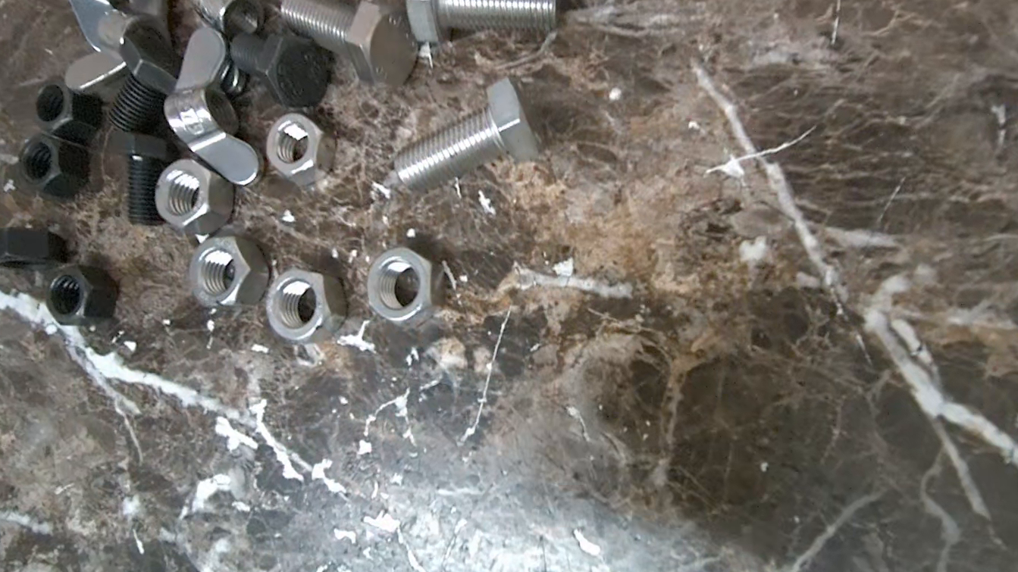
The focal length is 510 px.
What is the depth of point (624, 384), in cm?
17.0
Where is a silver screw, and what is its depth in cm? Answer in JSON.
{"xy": [495, 133], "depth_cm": 16.5}
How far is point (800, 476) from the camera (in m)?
0.16
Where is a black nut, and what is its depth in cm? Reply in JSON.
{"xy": [81, 288], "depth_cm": 20.1}
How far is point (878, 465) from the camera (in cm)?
15.5
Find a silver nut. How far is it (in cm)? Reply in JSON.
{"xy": [227, 266], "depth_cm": 20.0}
